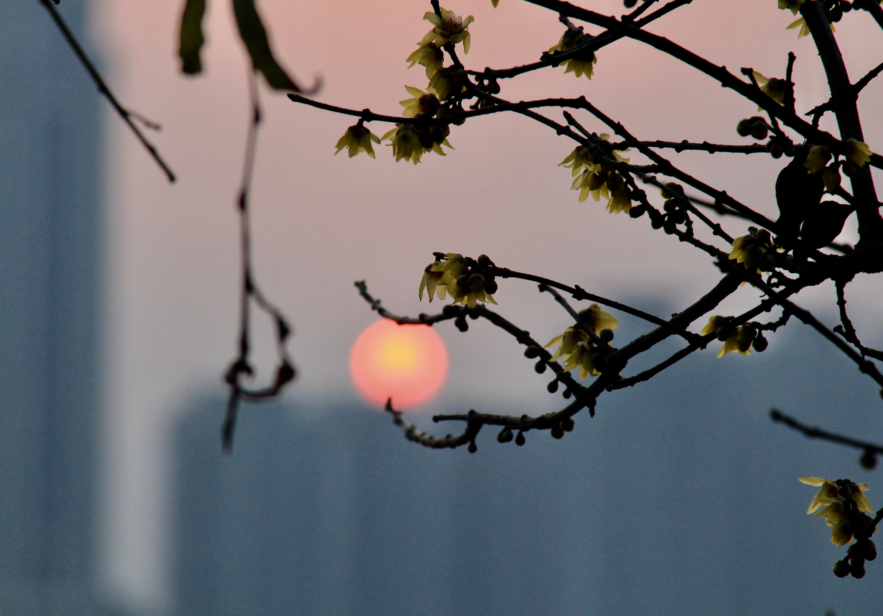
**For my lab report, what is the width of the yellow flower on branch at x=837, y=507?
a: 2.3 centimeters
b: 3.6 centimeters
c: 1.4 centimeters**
b

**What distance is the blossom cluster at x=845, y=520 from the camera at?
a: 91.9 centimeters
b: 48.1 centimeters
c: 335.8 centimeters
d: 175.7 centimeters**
b

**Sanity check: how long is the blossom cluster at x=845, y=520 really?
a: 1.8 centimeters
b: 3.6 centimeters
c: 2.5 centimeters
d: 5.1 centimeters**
d

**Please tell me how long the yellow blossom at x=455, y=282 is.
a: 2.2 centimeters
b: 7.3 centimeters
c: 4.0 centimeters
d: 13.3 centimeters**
c

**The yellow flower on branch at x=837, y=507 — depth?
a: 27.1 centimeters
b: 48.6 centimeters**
b

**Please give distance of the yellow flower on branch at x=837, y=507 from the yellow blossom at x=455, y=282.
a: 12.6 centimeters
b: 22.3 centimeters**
b

